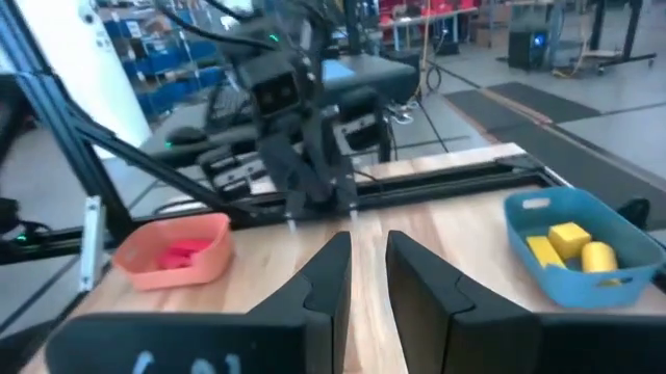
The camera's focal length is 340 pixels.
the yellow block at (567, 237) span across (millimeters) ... 37
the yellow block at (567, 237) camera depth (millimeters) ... 392
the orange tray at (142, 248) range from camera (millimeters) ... 507
